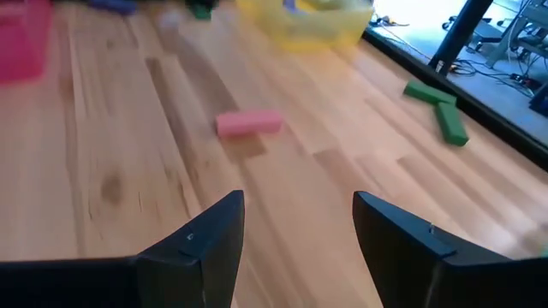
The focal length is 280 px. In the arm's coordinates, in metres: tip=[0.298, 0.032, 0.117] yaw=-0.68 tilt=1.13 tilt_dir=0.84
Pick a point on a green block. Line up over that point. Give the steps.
Green block: pixel (455, 137)
Spot straight below the gripper: (273, 303)
Gap right in the image: about 0.232 m
Gap up in the image: about 0.203 m
Image right, in the arm's axes = (cos(yaw), sin(yaw)) = (cos(-0.68), sin(-0.68)) = (0.778, -0.629)
Image up, in the arm's axes = (-sin(yaw), cos(yaw)) = (0.629, 0.778)
Move = gap right * image right + gap up * image up = 0.232 * (0.778, -0.629) + 0.203 * (0.629, 0.778) = (0.308, 0.012) m
Goal = tip + move = (0.298, 0.032) + (0.308, 0.012) = (0.606, 0.044) m
Length of the move = sqrt(0.308^2 + 0.012^2) = 0.308 m
Already lined up (within 0.02 m)? 0.308 >= 0.02, so no
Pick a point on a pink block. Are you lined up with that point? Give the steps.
Pink block: pixel (259, 121)
Spot straight below the gripper: (273, 303)
Gap right in the image: about -0.021 m
Gap up in the image: about 0.186 m
Image right, in the arm's axes = (cos(yaw), sin(yaw)) = (cos(-0.68), sin(-0.68)) = (0.778, -0.629)
Image up, in the arm's axes = (-sin(yaw), cos(yaw)) = (0.629, 0.778)
Move = gap right * image right + gap up * image up = -0.021 * (0.778, -0.629) + 0.186 * (0.629, 0.778) = (0.101, 0.158) m
Goal = tip + move = (0.298, 0.032) + (0.101, 0.158) = (0.399, 0.190) m
Length of the move = sqrt(0.101^2 + 0.158^2) = 0.188 m
Lined up (within 0.02 m)? 0.188 >= 0.02, so no
